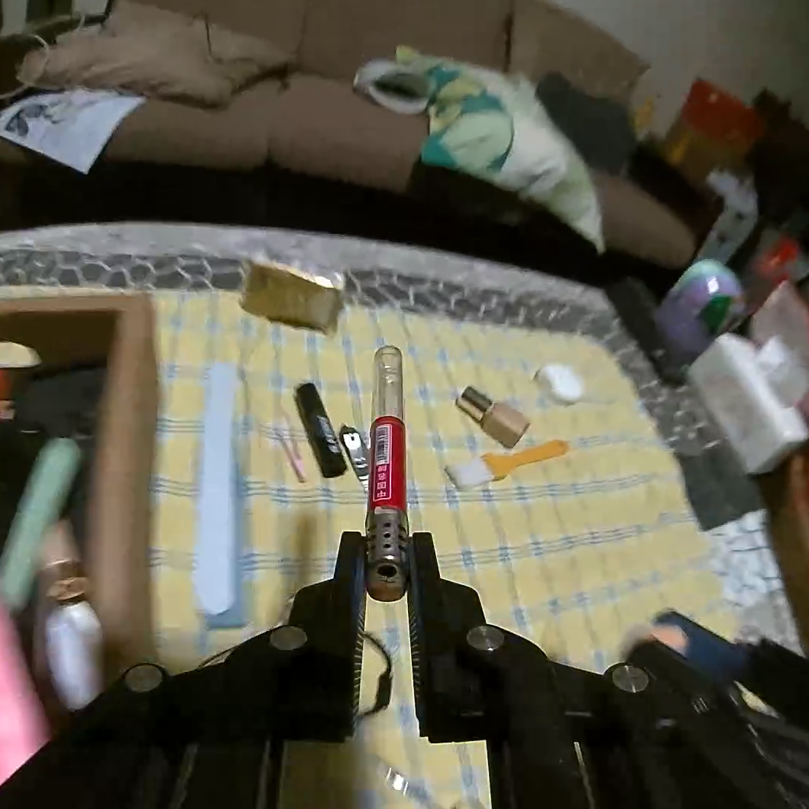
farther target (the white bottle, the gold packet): gold packet
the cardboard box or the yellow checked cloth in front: cardboard box
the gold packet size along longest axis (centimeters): 8.2
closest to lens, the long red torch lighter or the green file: long red torch lighter
